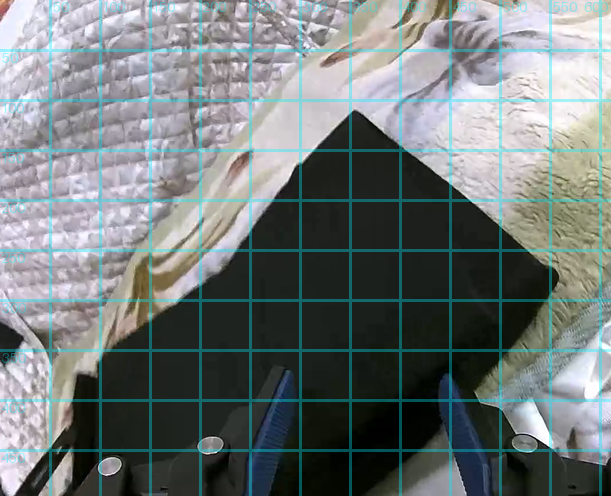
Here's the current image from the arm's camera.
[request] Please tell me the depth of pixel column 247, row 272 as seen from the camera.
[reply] About 22.3 cm.
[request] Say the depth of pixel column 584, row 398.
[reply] 9.2 cm, roughly.
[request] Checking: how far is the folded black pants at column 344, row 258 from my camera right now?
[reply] Roughly 16.8 cm.
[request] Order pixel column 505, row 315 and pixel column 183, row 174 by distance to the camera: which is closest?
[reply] Pixel column 505, row 315 is in front.
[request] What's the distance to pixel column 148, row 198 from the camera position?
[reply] It's about 54.8 cm away.
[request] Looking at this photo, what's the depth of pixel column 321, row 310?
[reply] That's 16.2 cm.
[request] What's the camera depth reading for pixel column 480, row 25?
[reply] 21.1 cm, roughly.
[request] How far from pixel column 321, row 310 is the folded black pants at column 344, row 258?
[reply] About 2.7 cm, straight-line.
